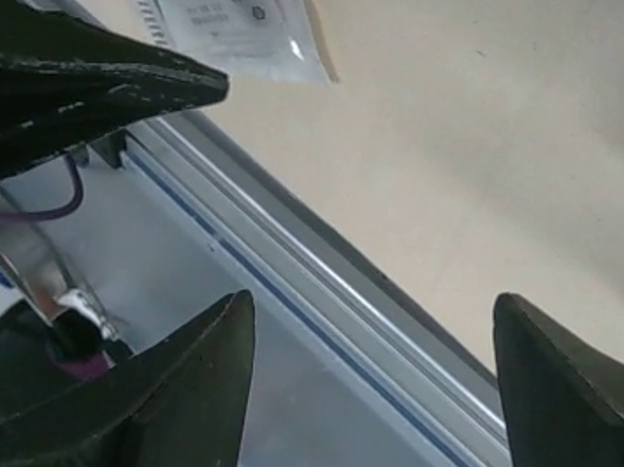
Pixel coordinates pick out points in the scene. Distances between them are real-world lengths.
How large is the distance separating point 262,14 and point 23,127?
0.286ft

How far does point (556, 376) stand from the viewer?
0.314 ft

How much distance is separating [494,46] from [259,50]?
0.11 meters

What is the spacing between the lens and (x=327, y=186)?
27.4 centimetres

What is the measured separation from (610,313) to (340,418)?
259mm

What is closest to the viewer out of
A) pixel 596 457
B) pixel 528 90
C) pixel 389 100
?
pixel 596 457

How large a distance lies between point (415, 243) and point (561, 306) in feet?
0.20

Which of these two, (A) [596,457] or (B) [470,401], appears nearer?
(A) [596,457]

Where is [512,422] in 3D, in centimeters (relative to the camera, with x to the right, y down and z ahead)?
(3.8, 3.6, 12.7)

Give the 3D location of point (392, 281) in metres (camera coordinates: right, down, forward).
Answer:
(0.033, 0.020, 0.280)

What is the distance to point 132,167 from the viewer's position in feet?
1.44

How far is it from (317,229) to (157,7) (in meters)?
0.11

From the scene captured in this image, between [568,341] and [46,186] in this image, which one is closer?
[568,341]

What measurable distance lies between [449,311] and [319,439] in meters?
0.26

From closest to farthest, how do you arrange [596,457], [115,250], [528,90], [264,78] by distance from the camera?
[596,457] → [528,90] → [264,78] → [115,250]

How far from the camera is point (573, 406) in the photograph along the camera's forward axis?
8.7 cm

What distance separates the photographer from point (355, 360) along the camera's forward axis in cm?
36.0

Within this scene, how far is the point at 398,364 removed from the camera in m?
0.33

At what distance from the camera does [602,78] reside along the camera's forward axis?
15.2 cm

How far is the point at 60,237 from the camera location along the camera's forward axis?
2.535 feet

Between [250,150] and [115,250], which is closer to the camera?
[250,150]

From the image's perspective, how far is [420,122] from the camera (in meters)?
0.21

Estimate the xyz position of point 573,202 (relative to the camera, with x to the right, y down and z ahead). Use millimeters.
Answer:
(70, -8, 180)
